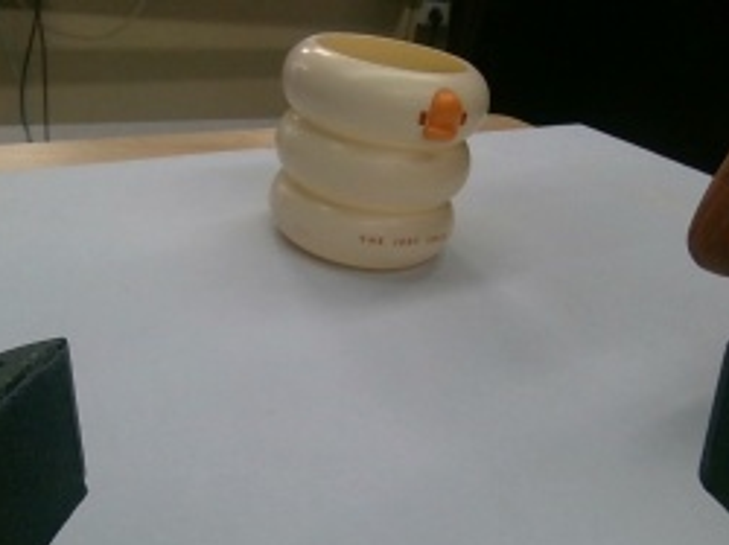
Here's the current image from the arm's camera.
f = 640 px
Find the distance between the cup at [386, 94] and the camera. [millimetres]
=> approx. 279 mm
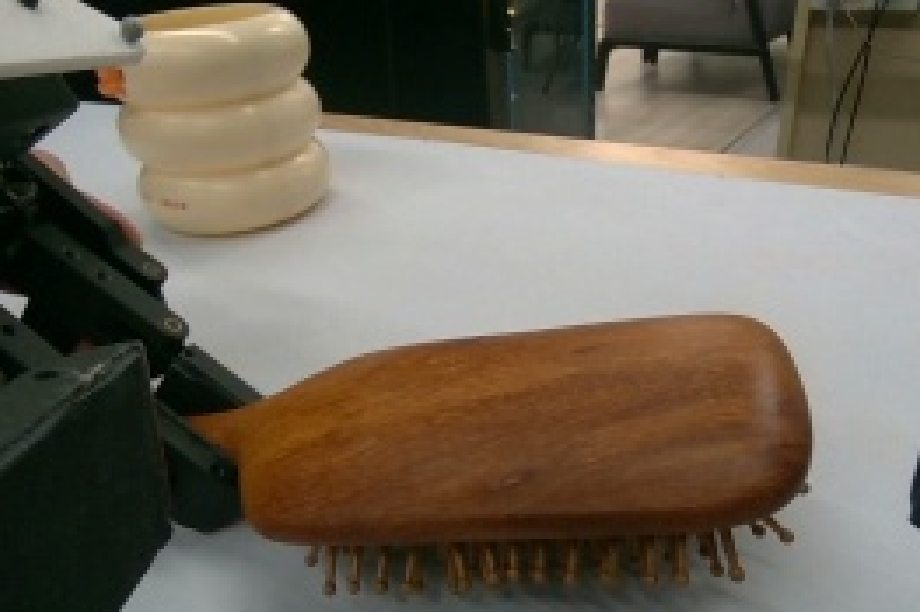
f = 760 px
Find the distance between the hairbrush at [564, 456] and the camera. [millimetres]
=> approx. 153 mm
